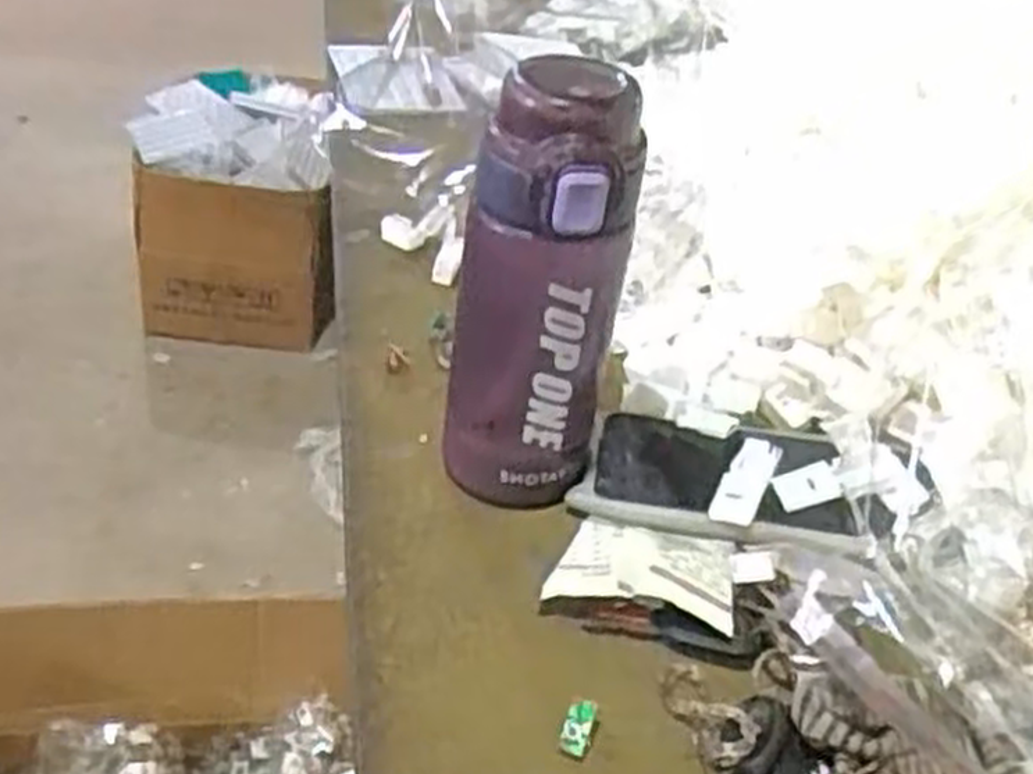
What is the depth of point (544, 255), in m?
0.459
